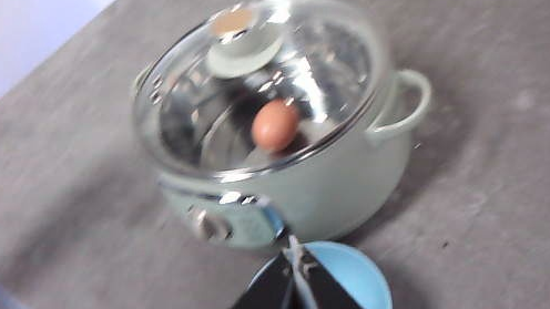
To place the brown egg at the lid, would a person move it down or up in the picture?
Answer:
Up.
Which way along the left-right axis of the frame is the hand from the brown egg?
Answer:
Right.
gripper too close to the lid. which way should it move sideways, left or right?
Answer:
Left.
